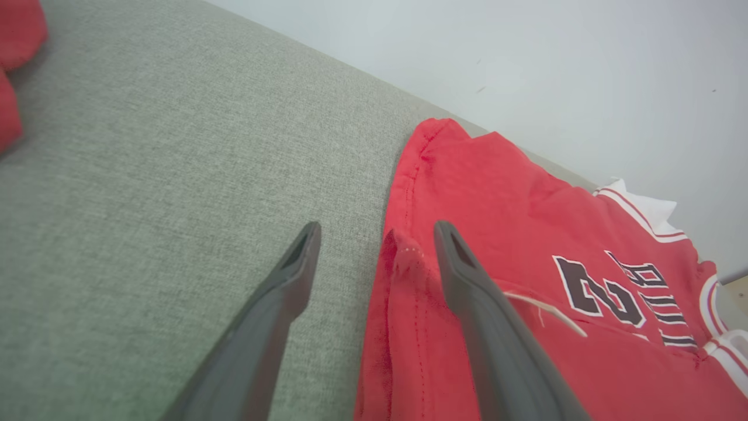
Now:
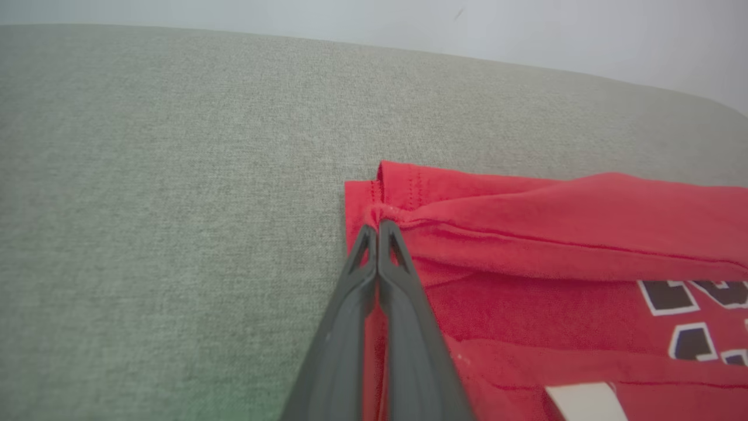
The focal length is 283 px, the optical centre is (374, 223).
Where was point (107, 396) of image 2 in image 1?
[154, 314]
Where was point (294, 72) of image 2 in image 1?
[349, 95]
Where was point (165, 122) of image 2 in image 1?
[239, 99]
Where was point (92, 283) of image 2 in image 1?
[157, 213]
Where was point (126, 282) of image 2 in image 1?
[189, 222]
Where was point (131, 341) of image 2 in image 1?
[186, 273]
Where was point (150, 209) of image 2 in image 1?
[219, 168]
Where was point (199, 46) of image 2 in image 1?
[271, 45]
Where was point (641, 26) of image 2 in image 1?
[619, 147]
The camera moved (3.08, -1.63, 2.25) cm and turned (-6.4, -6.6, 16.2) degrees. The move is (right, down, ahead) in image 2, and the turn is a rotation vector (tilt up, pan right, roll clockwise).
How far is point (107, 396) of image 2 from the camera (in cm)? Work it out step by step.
Match in image 1: (154, 314)
Lens distortion: too large to triangulate
Depth by eye ≈ 8.4 cm
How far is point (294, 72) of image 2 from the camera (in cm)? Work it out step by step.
Match in image 1: (349, 95)
Lens distortion: small
With the camera's turn undone = (349, 95) rotated by (6.4, 6.6, -16.2) degrees = (340, 65)
Parallax in x = 340 - 294 = 46 px
Pixels from centre = 340 - 374 = -34 px
Depth = (focal length · move right - pixels from centre · move ahead) / parallax = (283 · 3.08 - (-34) · 2.25) / 46 = (871.64 - (-76.5)) / 46 = 948.14 / 46 = 20.6 cm
